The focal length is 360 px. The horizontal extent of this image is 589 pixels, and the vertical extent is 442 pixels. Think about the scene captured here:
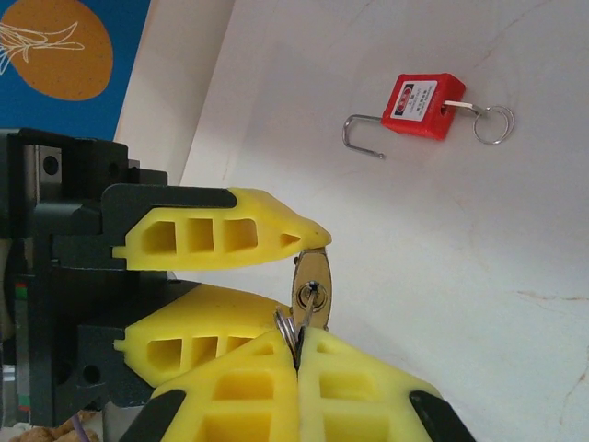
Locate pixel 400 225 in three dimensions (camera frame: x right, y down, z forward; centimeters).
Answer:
(7.7, 0.3, 25.8)

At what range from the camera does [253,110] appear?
1.630 feet

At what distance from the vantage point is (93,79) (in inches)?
24.64

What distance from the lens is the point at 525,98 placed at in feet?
0.673

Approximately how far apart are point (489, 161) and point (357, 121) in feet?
0.430

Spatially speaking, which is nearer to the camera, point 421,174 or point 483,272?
point 483,272

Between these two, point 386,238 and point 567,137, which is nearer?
point 567,137

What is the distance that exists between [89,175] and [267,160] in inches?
12.34

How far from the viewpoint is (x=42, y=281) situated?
10.6 centimetres

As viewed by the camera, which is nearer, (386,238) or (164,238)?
(164,238)

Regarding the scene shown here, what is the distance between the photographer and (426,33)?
0.274m

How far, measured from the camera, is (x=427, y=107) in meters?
0.234

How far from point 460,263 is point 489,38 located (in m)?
0.146

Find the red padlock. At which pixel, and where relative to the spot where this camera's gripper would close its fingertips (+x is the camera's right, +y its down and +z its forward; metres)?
[421,106], offset (0.084, -0.109, 0.143)

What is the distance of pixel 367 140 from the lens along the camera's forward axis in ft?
0.993

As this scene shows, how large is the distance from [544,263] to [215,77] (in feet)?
2.014

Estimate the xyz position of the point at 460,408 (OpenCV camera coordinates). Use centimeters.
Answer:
(9.4, 10.5, 20.0)

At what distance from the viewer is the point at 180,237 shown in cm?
11.1
